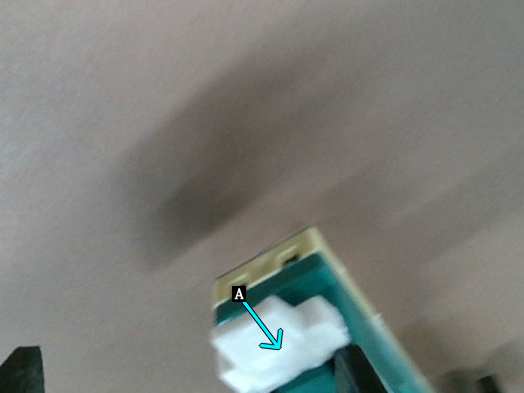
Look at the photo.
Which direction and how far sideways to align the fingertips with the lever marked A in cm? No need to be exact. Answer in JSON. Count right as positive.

{"right_cm": 3}

